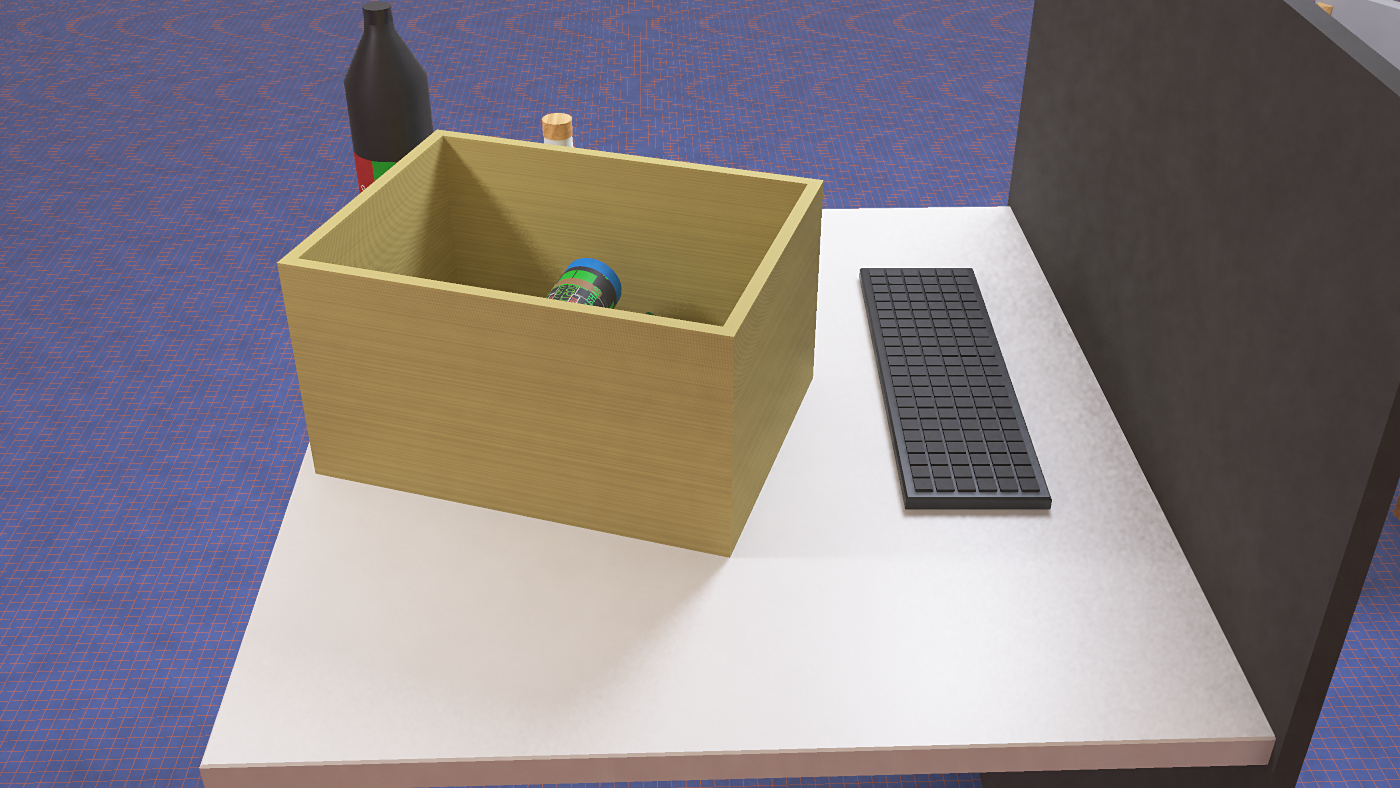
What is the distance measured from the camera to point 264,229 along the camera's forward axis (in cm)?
345.6

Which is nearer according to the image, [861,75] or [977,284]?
[977,284]

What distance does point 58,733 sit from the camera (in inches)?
82.00

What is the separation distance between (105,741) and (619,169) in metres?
1.276

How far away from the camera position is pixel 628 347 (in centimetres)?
112.8

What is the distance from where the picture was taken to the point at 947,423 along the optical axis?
1.353 metres

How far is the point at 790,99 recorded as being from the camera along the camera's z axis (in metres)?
4.171

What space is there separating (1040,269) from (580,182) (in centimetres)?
57.5

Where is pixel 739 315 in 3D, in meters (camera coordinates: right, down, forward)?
(0.031, -0.062, 1.119)

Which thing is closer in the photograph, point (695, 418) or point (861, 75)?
point (695, 418)

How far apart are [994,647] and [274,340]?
7.332ft

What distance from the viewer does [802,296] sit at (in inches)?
52.22

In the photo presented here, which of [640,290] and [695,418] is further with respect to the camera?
[640,290]

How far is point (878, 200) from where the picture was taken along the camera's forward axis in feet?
11.805

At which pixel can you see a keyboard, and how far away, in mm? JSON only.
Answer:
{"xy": [949, 394], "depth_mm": 1395}

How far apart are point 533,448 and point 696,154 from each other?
2.716 meters

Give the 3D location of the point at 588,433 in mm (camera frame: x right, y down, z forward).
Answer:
(-93, 33, 1187)

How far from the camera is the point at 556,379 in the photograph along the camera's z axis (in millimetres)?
1167
